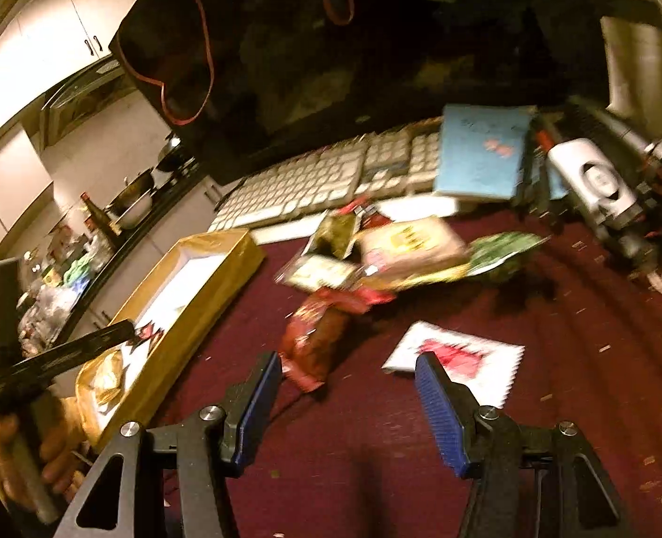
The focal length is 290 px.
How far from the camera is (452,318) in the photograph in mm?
177

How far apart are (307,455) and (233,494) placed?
65 millimetres

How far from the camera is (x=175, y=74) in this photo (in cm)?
33.5

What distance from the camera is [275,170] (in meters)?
0.472

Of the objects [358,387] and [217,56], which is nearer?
[358,387]

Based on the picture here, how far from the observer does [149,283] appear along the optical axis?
428 mm

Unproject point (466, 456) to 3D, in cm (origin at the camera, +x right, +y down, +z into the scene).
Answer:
(3.4, 4.8, 5.7)

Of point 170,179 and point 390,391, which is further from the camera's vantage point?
point 170,179

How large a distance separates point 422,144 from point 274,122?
243 millimetres

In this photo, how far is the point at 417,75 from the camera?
0.297 meters

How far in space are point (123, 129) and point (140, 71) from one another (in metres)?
1.425

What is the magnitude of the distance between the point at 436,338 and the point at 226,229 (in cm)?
38.0

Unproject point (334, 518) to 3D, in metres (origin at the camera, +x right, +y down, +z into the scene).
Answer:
(0.000, 0.133, 0.113)

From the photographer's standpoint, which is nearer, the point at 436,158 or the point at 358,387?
the point at 358,387

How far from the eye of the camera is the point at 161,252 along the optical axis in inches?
42.42

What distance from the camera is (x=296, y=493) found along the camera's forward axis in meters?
0.133

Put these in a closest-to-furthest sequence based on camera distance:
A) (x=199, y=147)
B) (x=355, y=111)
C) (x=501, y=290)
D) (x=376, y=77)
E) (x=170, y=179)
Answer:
(x=501, y=290) → (x=376, y=77) → (x=355, y=111) → (x=199, y=147) → (x=170, y=179)

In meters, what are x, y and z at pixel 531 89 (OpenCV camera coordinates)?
(0.243, -0.227, 0.243)

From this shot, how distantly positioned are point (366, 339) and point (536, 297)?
4.70 inches

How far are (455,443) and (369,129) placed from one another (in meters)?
0.411

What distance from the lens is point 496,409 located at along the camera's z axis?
0.069 metres

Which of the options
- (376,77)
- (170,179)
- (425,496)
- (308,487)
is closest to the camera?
(425,496)

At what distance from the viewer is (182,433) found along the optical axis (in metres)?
0.062
